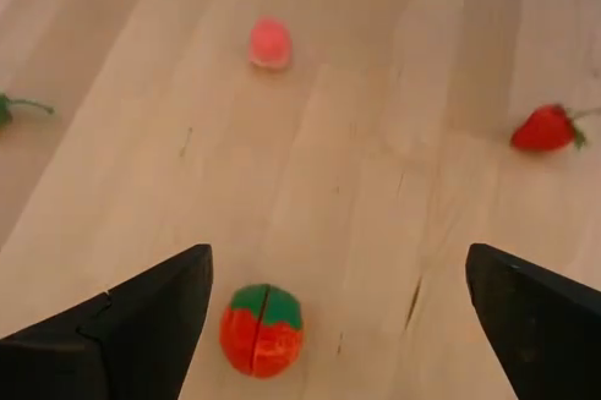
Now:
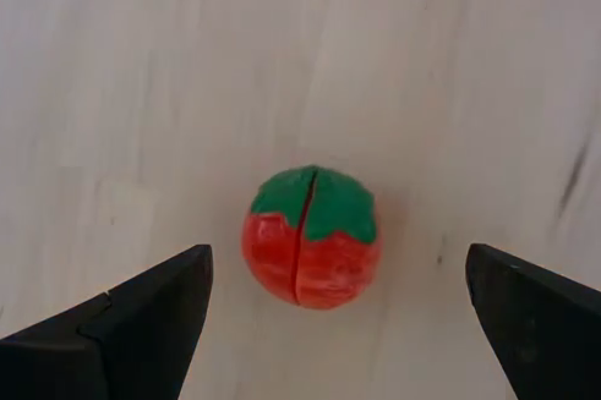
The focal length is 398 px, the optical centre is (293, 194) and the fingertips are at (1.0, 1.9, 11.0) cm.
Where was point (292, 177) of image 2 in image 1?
[258, 290]
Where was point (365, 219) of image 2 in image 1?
[296, 316]
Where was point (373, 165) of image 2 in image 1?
[302, 288]
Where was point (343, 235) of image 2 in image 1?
[284, 323]
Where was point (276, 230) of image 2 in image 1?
[244, 319]
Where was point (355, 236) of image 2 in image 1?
[290, 325]
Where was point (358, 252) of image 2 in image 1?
[291, 334]
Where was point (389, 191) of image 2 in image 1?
[309, 305]
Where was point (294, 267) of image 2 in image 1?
[253, 343]
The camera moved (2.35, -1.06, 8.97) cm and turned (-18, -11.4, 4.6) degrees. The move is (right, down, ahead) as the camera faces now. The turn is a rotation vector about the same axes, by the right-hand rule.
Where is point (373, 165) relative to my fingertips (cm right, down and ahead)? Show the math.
Match in image 1: (302, 288)
Lens distortion: small, but the shift is too small to rely on once the turn is undone
Depth by eye ≈ 14.2 cm
Right of the camera = (x - centre x) * depth / focal length = (373 - 293) * 14.2 / 398 = 2.9 cm
Down from the camera = (y - centre y) * depth / focal length = (165 - 194) * 14.2 / 398 = -1.0 cm
From the fingertips = (right, down, depth) - fingertips = (2.9, -1.0, 14.2) - (1.0, 1.9, 11.0) = (1.9, -2.9, 3.2) cm
Would the fingertips close on that exact spot? no
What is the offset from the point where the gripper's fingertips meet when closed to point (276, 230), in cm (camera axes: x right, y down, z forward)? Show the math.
Match in image 1: (244, 319)
Lens distortion: small
With the camera's turn undone = (244, 319) rotated by (18, 11.4, -4.6) degrees = (329, 190)
Parallax in x = 329 - 276 = 53 px
Pixels from centre = 329 - 293 = 36 px
Depth = (focal length * move right - pixels from centre * move ahead) / parallax = (398 * 2.35 - 36 * 8.97) / 53 = (935.3 - 322.92) / 53 = 612.38 / 53 = 11.6 cm
Right of the camera = (x - centre x) * depth / focal length = (276 - 293) * 11.6 / 398 = -0.5 cm
Down from the camera = (y - centre y) * depth / focal length = (230 - 194) * 11.6 / 398 = 1.0 cm
From the fingertips = (right, down, depth) - fingertips = (-0.5, 1.0, 11.6) - (1.0, 1.9, 11.0) = (-1.5, -0.9, 0.6) cm
Would the fingertips close on that exact spot? maybe
